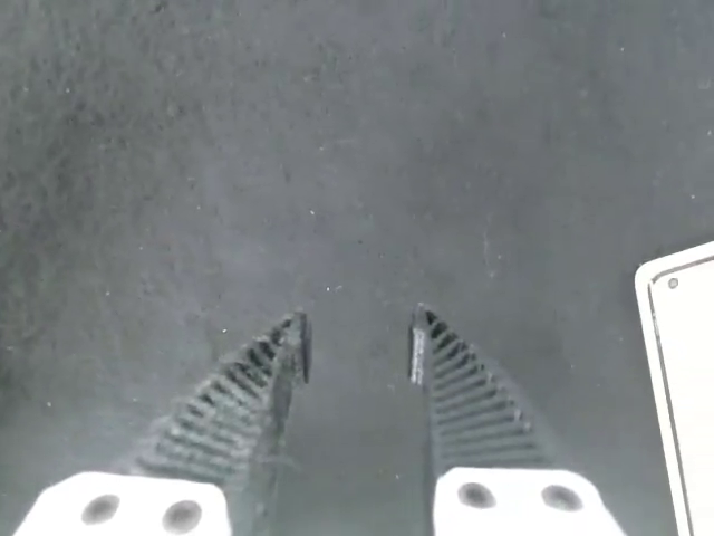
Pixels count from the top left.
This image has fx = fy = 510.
**Question:** How far away does the spot at [85, 254] sit from the point where this was shot (mm)? No need to be exact.
**Answer:** 201 millimeters or so.

**Question:** What's the depth to the spot at [495, 285] (mm)? No need to be exact.
**Answer:** Estimated at 216 millimeters.

**Question:** What's the distance to the spot at [55, 162] from the camera position (mm)? No need to be exact.
**Answer:** It's about 195 millimeters away.

**Question:** Length of the straight line joining the spot at [366, 421] and the spot at [55, 162] (mm)? No need to be exact.
**Answer:** Straight line: 163 millimeters.

**Question:** Give the depth of the spot at [104, 193] relative to the camera. Measure in mm. No need to be exact.
**Answer:** It's about 198 millimeters away.

